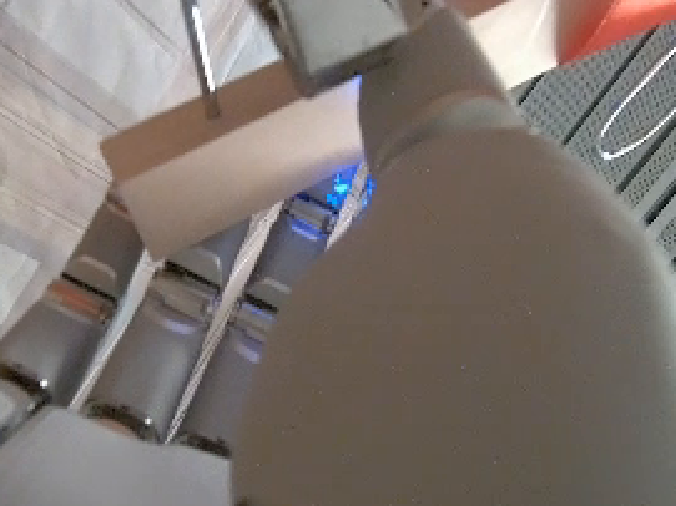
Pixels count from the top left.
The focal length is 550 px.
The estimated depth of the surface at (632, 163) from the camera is 141.4 centimeters.
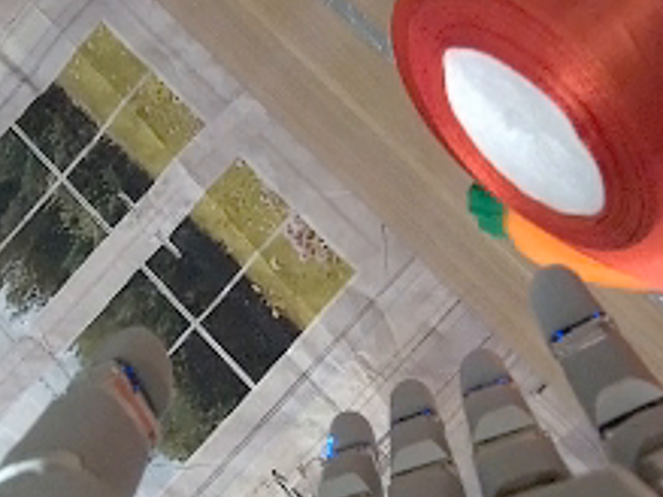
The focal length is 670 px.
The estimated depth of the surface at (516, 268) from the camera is 41.5 centimeters.
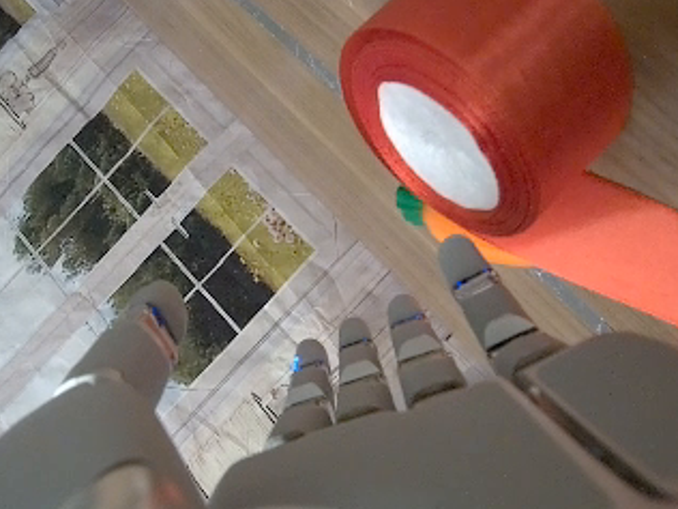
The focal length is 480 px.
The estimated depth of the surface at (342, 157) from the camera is 41.6 centimeters.
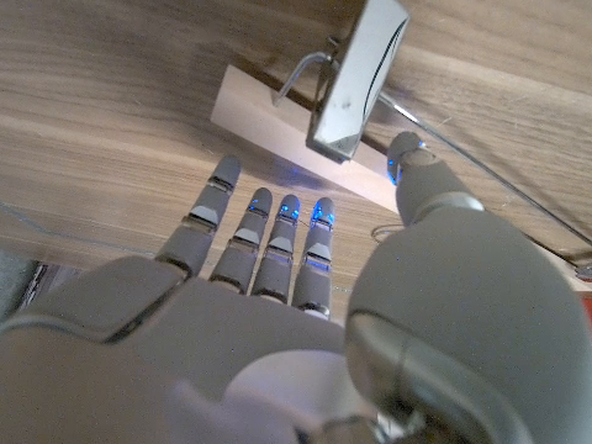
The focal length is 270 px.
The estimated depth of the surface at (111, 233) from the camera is 38.4 centimeters.
